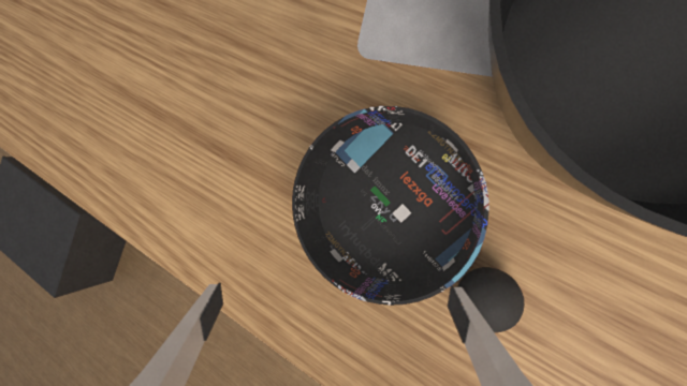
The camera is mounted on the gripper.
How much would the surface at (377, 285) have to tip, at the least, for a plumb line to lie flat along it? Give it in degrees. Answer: 10°
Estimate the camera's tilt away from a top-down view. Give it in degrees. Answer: 20°
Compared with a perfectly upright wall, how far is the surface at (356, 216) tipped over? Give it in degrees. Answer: 90°
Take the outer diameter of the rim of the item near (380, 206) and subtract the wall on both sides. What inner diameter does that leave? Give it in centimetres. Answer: 12.1 cm
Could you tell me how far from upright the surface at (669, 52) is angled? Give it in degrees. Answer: 90°
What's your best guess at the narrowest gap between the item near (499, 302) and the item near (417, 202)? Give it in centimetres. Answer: 0.6 cm
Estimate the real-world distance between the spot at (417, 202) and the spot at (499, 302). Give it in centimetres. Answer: 8.1 cm
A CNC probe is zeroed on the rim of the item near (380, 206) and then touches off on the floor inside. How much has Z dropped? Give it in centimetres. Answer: 3.1 cm
